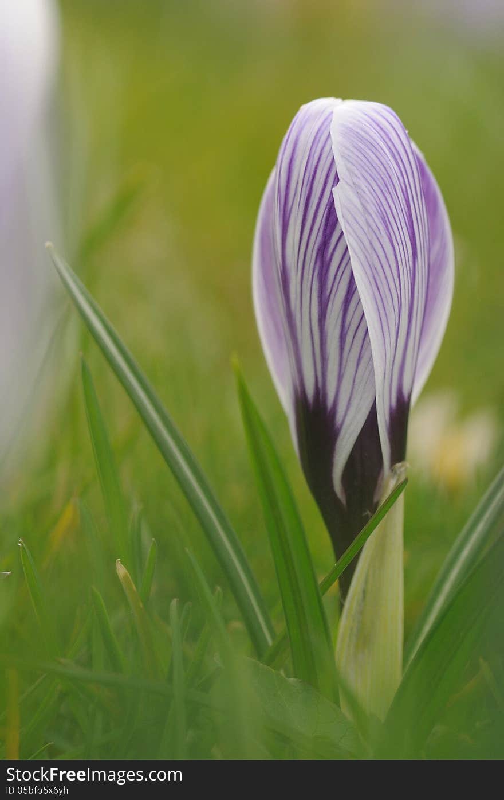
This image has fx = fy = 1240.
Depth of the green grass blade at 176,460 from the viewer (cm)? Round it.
about 12cm
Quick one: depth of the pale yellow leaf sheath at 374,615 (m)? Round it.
about 0.12m
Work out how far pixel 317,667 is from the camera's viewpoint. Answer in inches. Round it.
about 5in
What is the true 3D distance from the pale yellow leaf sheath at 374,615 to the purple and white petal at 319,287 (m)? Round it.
about 0.03m
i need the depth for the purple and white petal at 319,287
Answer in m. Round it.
about 0.12m
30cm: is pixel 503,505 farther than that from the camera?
nope
